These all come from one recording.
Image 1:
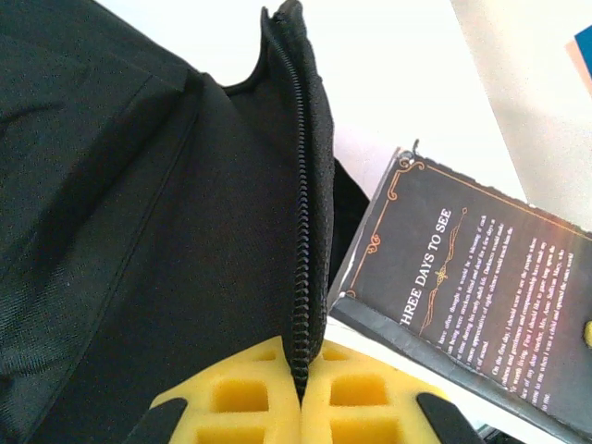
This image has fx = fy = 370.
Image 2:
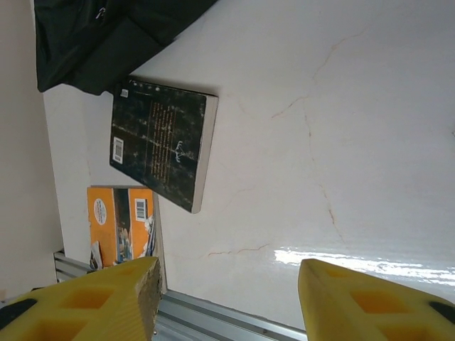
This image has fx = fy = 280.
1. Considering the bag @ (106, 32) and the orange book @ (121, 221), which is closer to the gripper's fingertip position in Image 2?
The bag.
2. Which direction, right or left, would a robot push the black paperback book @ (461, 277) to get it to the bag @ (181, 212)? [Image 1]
Left.
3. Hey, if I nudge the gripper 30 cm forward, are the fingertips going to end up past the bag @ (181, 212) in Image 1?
Yes.
